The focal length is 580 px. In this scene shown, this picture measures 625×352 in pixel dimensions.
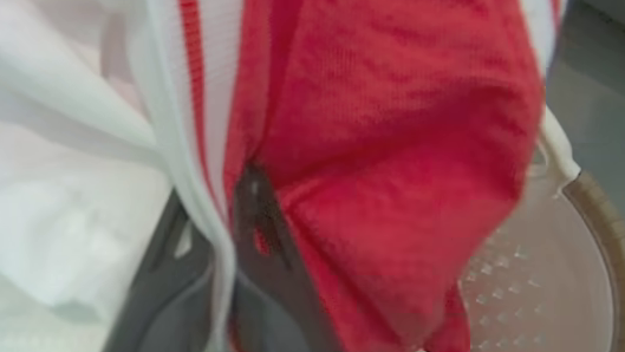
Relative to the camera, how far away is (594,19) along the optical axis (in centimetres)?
47.9

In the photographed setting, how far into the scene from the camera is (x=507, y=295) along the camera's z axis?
0.296 metres

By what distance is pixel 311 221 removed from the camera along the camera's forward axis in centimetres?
9.2

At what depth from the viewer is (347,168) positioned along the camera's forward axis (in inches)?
3.62

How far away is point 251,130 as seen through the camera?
0.091 m

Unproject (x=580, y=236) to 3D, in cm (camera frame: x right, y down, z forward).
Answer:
(10.5, 2.4, 25.1)

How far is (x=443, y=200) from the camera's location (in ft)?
0.300

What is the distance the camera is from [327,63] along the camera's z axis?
0.280ft

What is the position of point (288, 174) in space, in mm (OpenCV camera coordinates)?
(-4, 0, 94)

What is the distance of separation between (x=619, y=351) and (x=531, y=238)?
58 mm

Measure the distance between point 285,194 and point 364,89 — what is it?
0.070ft

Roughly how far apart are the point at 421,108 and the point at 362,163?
0.013 metres

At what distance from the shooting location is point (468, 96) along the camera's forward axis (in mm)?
85

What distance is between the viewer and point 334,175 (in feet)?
0.304

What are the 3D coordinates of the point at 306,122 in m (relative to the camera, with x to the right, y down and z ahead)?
(-0.001, -0.008, 0.089)
